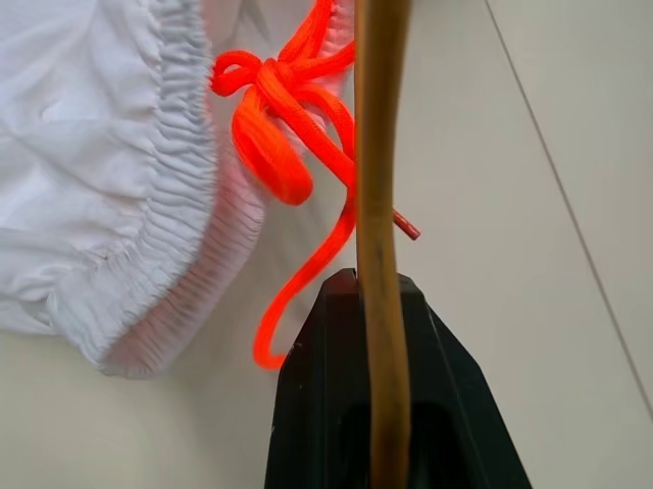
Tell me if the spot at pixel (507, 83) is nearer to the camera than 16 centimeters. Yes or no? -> No
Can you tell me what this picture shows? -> A black gripper, with a yellowish-brown strip running down in front of it, points toward a white piece of fabric with gathered edges and a bright orange tied cord on a pale surface.
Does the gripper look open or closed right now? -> The black gripper looks closed, though a brownish strip in front hides part of its tip.
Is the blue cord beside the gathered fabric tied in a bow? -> The cord is tied in a looped bow, but it is bright orange rather than blue.
